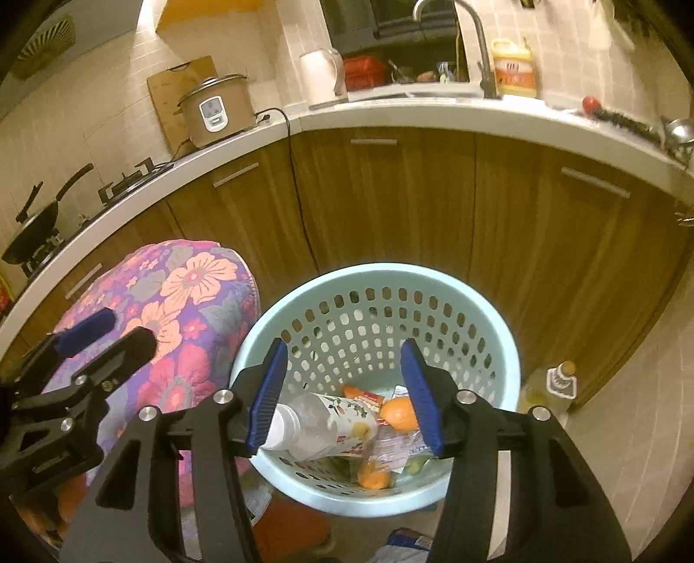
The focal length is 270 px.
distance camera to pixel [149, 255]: 0.394 meters
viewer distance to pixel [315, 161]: 0.774 meters
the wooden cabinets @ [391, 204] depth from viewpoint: 0.679 meters
